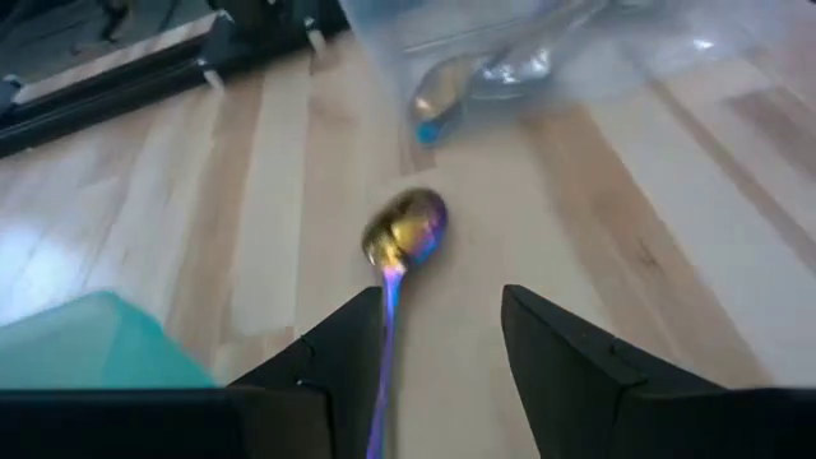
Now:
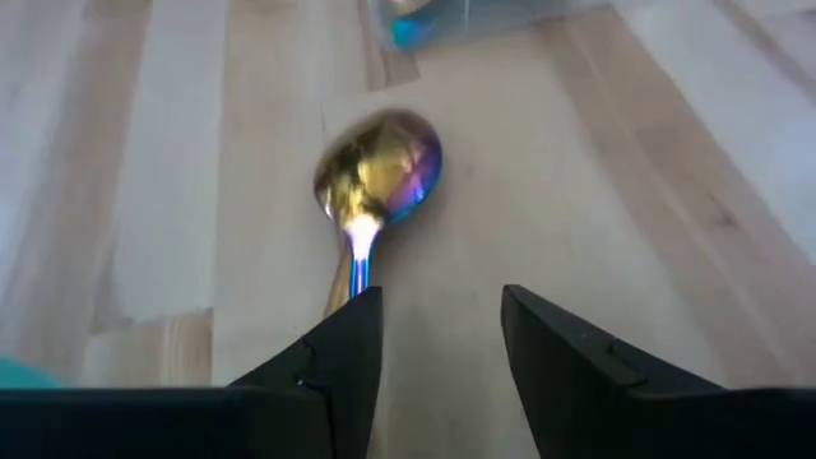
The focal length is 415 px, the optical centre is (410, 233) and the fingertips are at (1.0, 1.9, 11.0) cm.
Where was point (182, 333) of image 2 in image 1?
[275, 344]
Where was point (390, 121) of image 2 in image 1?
[417, 195]
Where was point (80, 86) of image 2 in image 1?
[211, 182]
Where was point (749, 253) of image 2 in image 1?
[666, 286]
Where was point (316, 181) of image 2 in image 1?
[363, 241]
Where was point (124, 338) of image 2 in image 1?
[238, 347]
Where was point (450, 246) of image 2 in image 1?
[455, 287]
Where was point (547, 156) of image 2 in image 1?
[524, 220]
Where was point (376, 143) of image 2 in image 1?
[407, 209]
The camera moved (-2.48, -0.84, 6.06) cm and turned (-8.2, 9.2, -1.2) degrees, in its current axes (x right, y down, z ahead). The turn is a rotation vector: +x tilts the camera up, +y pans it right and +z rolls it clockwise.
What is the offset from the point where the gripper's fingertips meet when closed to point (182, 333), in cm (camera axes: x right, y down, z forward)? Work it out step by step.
In image 1: (275, 344)
Lens distortion: small
Without the rotation = (275, 344) rotated by (8.2, -9.2, 1.2) degrees = (200, 284)
Disparity in y = 284 − 333 = -49 px
Pixels from centre = 284 − 233 = 51 px
Depth = (focal length × move down − pixels from centre × move ahead) ÷ disparity = (415 × (-0.84) − 51 × 6.06) ÷ (-49) = (-348.6 − 309.06) ÷ (-49) = -657.66 ÷ (-49) = 13.4 cm
Right of the camera = (x − centre x) × depth ÷ focal length = (182 − 410) × 13.4 ÷ 415 = -7.4 cm
Down from the camera = (y − centre y) × depth ÷ focal length = (333 − 233) × 13.4 ÷ 415 = 3.2 cm
Offset = (right, down, depth) − fingertips = (-7.4, 3.2, 13.4) − (1.0, 1.9, 11.0) = (-8.4, 1.3, 2.4) cm
Would the fingertips close on that exact spot? no
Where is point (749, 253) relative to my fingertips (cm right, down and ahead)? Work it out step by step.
In image 1: (666, 286)
Lens distortion: small
Without the rotation = (666, 286) rotated by (8.2, -9.2, 1.2) degrees = (580, 229)
Disparity in x = 580 − 749 = -169 px
Pixels from centre = 580 − 410 = 170 px
Depth = (focal length × move right − pixels from centre × move ahead) ÷ disparity = (415 × (-2.48) − 170 × 6.06) ÷ (-169) = (-1029.2 − 1030.2) ÷ (-169) = -2059.4 ÷ (-169) = 12.2 cm
Right of the camera = (x − centre x) × depth ÷ focal length = (749 − 410) × 12.2 ÷ 415 = 10.0 cm
Down from the camera = (y − centre y) × depth ÷ focal length = (253 − 233) × 12.2 ÷ 415 = 0.6 cm
Offset = (right, down, depth) − fingertips = (10.0, 0.6, 12.2) − (1.0, 1.9, 11.0) = (9.0, -1.3, 1.2) cm
Would the fingertips close on that exact spot? no
